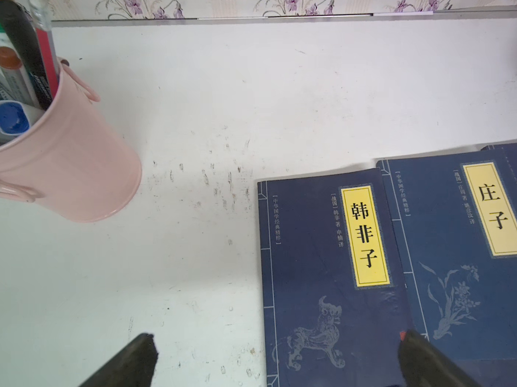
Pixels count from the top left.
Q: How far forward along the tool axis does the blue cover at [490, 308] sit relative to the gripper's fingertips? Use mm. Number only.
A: 93
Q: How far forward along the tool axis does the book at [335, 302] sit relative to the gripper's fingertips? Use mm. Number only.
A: 97
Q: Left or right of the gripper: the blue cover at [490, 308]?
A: right
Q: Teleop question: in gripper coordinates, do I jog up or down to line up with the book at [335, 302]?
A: down
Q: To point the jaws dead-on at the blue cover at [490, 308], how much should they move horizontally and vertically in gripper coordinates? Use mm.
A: right: 185 / down: 87
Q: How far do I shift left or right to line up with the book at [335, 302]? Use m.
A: right: 0.050
